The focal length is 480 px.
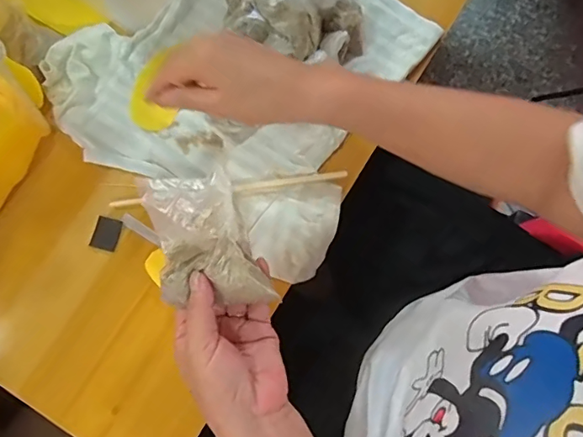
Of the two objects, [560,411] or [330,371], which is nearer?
[560,411]

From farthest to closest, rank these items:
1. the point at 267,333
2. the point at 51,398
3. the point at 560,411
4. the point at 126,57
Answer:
1. the point at 126,57
2. the point at 51,398
3. the point at 267,333
4. the point at 560,411

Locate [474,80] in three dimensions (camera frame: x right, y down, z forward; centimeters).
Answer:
(39.6, -30.0, 105.1)

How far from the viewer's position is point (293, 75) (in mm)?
358

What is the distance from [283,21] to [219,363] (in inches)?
13.24

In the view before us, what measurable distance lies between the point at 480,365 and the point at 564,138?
181 mm

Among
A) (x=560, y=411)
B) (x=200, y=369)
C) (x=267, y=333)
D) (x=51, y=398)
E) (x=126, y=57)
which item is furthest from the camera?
(x=126, y=57)

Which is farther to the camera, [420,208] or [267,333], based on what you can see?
[420,208]

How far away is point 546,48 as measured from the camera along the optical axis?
106.9 cm

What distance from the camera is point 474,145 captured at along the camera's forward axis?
1.201 ft

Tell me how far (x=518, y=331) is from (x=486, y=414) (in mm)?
49

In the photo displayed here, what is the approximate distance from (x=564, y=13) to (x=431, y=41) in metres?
0.774

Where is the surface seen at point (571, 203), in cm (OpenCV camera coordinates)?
(20.4, -1.1, 35.3)

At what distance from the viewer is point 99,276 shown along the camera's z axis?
1.499ft

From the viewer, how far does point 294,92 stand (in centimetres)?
35.5

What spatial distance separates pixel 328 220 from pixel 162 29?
0.263 meters

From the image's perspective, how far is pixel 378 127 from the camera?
1.213 feet

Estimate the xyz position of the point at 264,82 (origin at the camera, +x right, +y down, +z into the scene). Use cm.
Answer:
(-2.0, -10.0, 35.6)

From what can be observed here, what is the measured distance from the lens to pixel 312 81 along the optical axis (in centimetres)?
35.4

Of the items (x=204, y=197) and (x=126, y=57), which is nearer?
(x=204, y=197)

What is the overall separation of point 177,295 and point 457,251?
290 millimetres

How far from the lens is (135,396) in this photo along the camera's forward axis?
435mm

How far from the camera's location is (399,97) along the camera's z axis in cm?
36.2
